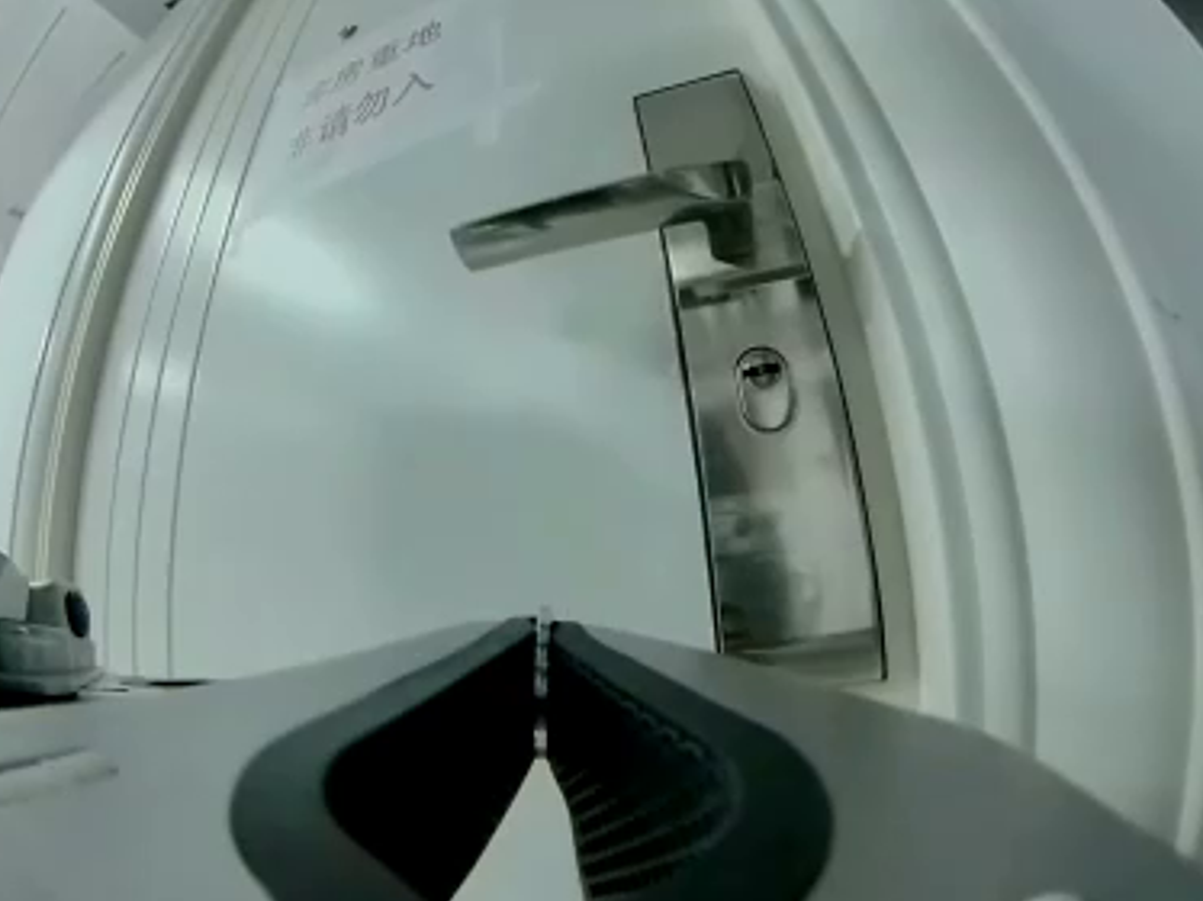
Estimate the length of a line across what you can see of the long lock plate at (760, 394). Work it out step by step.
True size ~ 6.6 cm
Opposite edges: (686, 393), (839, 369)
Size in the image = sqrt((839 - 686)**2 + (393 - 369)**2) = 155 px
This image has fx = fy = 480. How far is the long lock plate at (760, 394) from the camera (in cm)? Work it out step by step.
Depth = focal length * true size / size in the image = 480 * 6.6 / 155 = 20.4 cm
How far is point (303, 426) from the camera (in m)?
0.314
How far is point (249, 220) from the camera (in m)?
0.428
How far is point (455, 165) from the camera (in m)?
0.327
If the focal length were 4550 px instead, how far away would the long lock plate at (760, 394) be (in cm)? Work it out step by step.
Depth = focal length * true size / size in the image = 4550 * 6.6 / 155 = 193.7 cm
